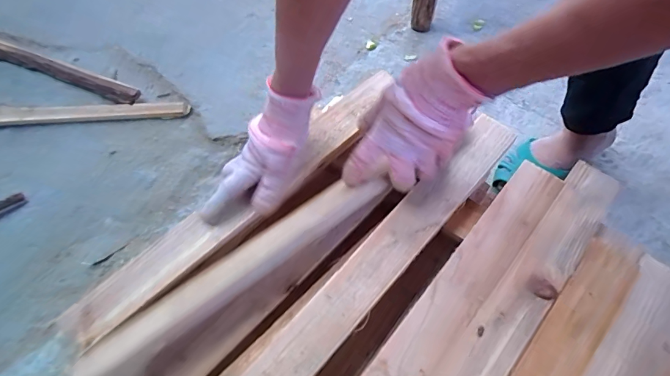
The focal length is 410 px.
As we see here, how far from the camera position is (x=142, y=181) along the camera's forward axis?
0.781 meters

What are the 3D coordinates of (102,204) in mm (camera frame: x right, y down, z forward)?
(-427, 31, 756)

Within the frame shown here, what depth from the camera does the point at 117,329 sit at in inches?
16.44

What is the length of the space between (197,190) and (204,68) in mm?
303

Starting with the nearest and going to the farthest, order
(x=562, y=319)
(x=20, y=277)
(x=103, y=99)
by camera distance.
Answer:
(x=562, y=319)
(x=20, y=277)
(x=103, y=99)

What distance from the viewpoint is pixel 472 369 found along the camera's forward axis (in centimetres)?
39.3

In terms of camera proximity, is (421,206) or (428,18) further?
(428,18)

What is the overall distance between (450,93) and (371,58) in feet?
1.762

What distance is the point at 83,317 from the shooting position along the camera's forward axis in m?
0.427

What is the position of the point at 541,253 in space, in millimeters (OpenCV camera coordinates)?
(221, 70, 441)

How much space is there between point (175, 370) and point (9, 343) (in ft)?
1.388

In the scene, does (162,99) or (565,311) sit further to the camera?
(162,99)

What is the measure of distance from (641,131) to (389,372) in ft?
2.232

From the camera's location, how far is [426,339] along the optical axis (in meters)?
0.407

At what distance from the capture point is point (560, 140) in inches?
26.76

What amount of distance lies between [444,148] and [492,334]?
192 mm

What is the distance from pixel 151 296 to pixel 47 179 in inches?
19.88

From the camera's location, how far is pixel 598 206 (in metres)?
0.465

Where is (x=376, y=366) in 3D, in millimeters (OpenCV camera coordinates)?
(40, 174, 400)

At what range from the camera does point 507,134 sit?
1.684 feet

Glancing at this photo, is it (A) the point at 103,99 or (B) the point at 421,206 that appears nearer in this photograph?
(B) the point at 421,206

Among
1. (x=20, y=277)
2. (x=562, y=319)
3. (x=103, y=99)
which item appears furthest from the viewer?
(x=103, y=99)

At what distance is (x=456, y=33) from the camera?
896 millimetres
